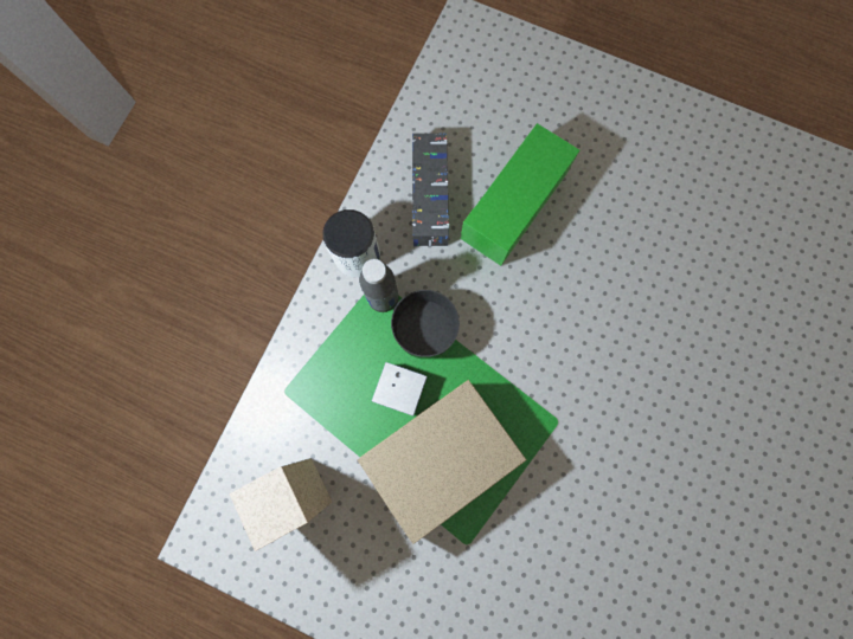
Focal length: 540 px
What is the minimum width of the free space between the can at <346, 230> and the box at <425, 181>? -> approximately 5.5 centimeters
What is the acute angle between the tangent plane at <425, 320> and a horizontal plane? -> approximately 0°
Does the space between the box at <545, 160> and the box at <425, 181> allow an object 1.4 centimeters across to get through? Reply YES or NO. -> YES
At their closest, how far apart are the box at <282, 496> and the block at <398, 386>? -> approximately 12.5 centimeters
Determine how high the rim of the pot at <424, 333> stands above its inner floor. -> approximately 5.5 centimeters
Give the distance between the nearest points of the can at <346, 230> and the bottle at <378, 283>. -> approximately 1.9 centimeters
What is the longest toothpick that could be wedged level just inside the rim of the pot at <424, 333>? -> approximately 9.7 centimeters
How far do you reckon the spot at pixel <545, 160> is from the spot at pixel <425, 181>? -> approximately 18.6 centimeters
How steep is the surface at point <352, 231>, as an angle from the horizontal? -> approximately 0°
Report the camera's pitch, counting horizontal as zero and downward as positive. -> approximately 79°
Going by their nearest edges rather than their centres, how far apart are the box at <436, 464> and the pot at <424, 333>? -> approximately 5.4 centimeters
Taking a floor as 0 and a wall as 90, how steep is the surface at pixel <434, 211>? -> approximately 0°
